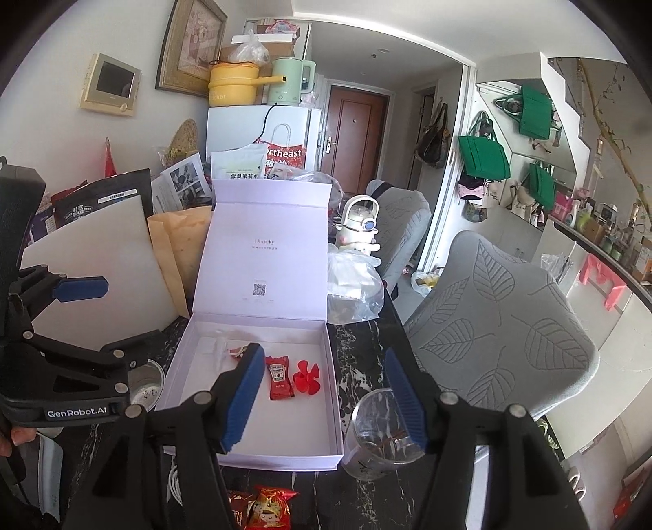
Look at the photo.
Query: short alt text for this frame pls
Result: Gripper above an open gift box
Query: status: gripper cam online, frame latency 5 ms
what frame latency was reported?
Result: 5 ms
Query: I need to know if the green kettle at [290, 81] is closer than 20 inches to the camera. Write 1 for yes and 0 for no.
Result: 0
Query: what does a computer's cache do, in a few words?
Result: Keeps frequently used data quickly accessible
Query: Need depth of the brown entrance door at [354, 135] from the camera. Answer in inches.
Result: I'd estimate 136.5 inches.
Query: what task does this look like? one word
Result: Packing
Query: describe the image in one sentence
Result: Black gripper jaws with blue pads are held over an open pale lilac box containing a small red packet and a red flower-shaped piece, on a dark marbled table in a cluttered home.
